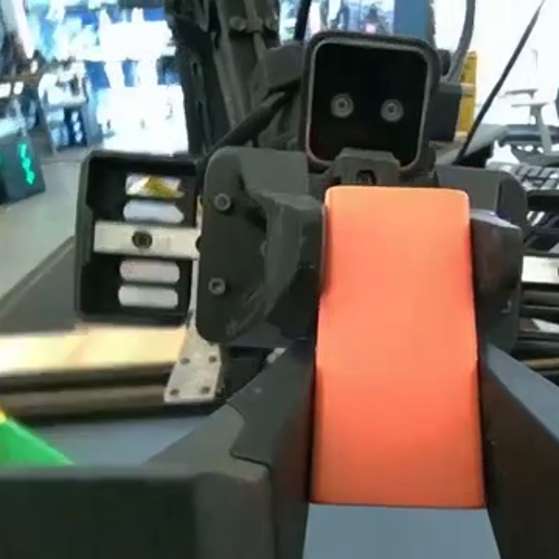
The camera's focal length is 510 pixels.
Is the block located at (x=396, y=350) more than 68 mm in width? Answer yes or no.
no
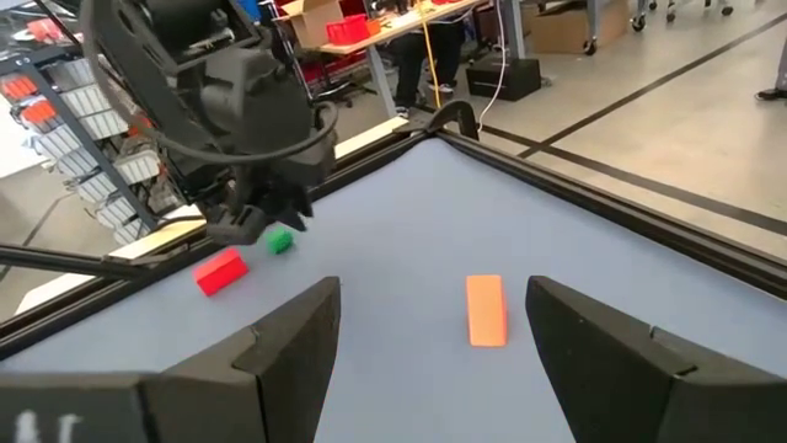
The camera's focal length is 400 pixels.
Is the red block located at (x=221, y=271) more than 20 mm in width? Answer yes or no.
yes
